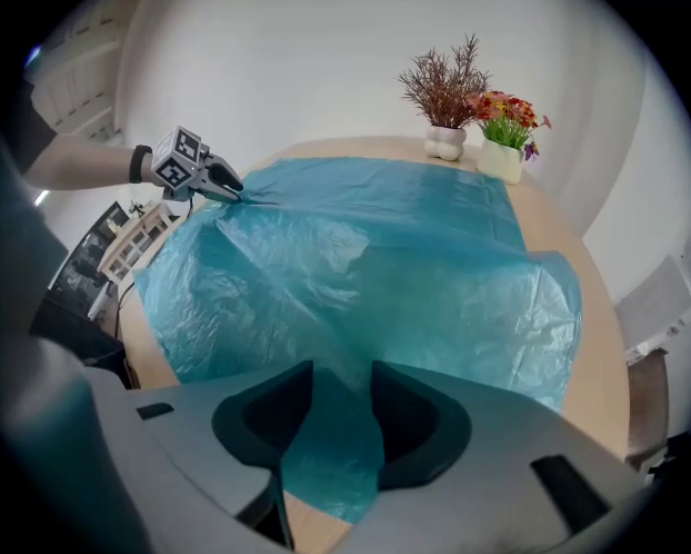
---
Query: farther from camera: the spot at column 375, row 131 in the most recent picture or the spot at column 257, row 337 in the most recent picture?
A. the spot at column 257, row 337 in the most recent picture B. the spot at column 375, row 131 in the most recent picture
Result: B
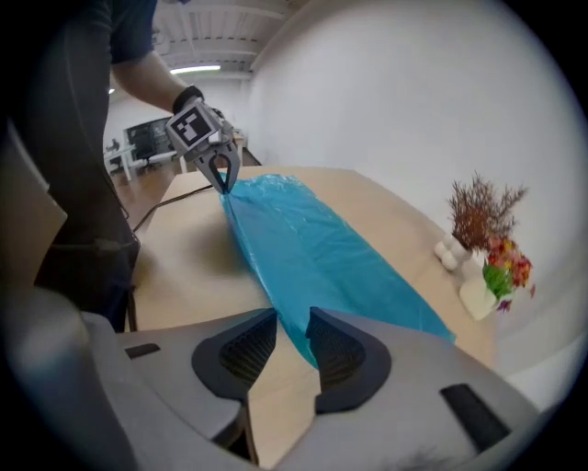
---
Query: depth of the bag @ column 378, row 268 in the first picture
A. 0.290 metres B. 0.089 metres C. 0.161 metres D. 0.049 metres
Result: C
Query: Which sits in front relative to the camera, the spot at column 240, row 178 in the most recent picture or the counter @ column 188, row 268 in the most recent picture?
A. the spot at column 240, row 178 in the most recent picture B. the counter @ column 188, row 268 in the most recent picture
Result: B
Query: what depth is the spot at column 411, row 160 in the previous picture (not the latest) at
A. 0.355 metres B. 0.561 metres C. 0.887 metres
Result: A
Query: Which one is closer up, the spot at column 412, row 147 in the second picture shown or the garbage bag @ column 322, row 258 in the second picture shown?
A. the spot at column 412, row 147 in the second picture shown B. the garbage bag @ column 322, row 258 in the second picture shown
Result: B
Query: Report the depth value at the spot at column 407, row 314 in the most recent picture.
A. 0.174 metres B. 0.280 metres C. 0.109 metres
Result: A
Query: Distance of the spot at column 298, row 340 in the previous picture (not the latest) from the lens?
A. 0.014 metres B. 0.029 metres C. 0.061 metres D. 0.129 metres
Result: D
